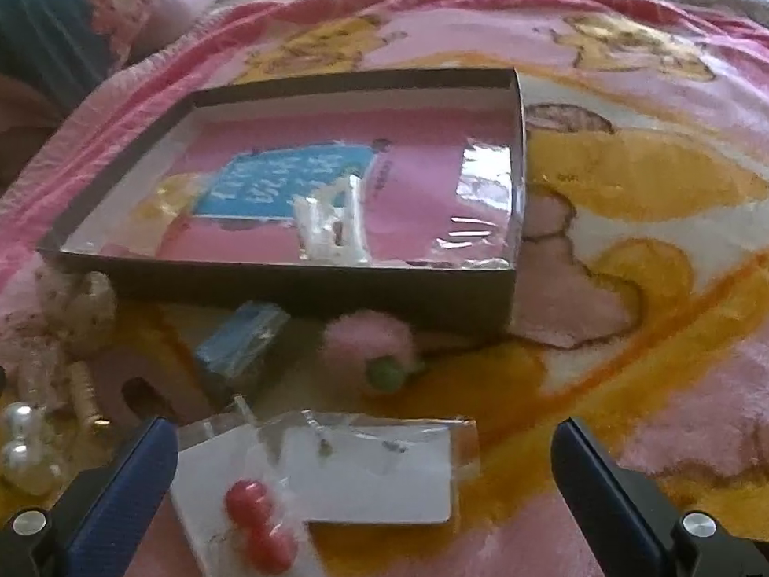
Width-wise, the pink fuzzy pom-pom @ (369, 350) comes in at 37 millimeters.
The pink fuzzy pom-pom @ (369, 350) sits 187 millimeters from the camera.
The box @ (436, 141) is at a depth of 336 millimeters.
